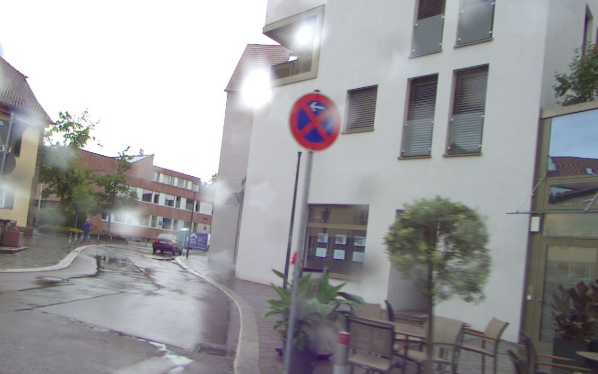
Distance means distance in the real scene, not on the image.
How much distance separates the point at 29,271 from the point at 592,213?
13141mm

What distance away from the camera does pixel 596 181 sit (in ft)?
36.5

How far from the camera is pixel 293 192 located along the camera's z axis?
16.8 metres

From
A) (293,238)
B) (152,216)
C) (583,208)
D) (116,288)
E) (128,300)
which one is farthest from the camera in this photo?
(152,216)

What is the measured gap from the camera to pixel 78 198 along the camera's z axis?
39804mm

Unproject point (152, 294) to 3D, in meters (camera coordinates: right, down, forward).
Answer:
(-3.36, 2.35, 10.24)

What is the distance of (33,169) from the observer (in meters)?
27.5

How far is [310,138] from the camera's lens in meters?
4.95

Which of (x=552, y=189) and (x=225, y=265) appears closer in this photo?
(x=552, y=189)

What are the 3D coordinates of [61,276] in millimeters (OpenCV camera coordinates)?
(-6013, 2171, 11153)

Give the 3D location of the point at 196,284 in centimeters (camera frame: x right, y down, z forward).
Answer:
(-314, 288, 1395)

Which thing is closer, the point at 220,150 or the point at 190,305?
the point at 190,305

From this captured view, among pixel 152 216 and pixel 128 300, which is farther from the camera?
pixel 152 216

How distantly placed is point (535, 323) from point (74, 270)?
12181 millimetres

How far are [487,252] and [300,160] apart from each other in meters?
13.0

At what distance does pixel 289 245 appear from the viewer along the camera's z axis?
15810mm

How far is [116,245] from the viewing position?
1385 inches

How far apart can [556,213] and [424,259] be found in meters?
8.26

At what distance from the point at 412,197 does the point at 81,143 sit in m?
33.4

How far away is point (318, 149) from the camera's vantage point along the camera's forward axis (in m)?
4.97

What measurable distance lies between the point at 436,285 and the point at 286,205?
43.6 feet

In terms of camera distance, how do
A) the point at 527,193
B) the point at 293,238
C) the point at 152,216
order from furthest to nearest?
the point at 152,216 > the point at 293,238 > the point at 527,193

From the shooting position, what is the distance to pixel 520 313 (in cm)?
1170
